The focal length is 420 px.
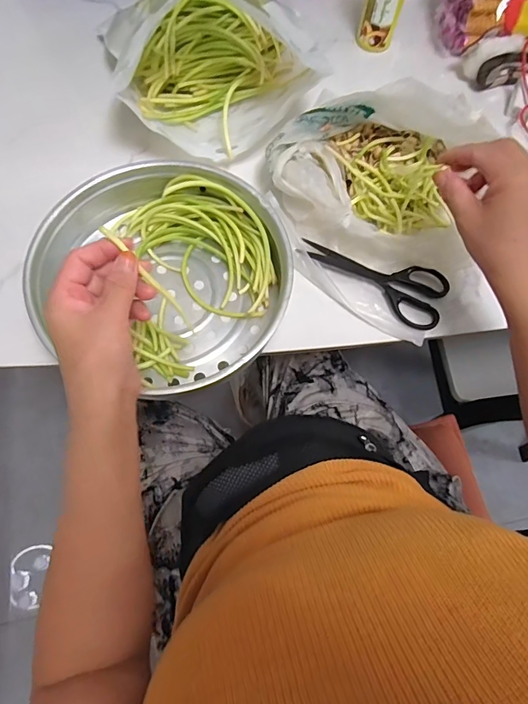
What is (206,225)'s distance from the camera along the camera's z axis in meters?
0.477

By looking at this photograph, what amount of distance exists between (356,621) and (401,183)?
0.448 meters

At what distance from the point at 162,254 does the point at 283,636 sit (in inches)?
15.47

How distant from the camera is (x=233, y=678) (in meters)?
0.213

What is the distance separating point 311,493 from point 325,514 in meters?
0.031

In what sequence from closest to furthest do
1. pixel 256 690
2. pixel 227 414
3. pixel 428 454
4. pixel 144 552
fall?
pixel 256 690 < pixel 144 552 < pixel 428 454 < pixel 227 414

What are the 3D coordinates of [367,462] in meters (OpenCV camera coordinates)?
(0.099, 0.105, 0.405)

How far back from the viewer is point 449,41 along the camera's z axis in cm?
61.2

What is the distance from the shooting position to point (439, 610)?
22.0cm

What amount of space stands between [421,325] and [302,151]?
248 mm

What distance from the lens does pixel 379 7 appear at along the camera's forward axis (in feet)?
1.878

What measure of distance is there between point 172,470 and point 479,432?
0.888 metres

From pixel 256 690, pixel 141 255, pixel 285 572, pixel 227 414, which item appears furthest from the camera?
pixel 227 414

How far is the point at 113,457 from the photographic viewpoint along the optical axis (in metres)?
0.290

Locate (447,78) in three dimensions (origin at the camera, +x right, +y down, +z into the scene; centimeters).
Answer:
(28.1, -42.2, 64.9)

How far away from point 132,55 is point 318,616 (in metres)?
0.551

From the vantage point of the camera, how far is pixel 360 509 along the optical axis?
13.35 inches

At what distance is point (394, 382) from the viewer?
1188mm

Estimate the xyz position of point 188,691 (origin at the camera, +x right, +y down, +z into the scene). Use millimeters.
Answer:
(-39, 175, 219)

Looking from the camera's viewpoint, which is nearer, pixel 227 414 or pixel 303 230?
pixel 303 230

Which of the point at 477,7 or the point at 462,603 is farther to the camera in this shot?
the point at 477,7

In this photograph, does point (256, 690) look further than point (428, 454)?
No

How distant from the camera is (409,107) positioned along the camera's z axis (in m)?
0.477
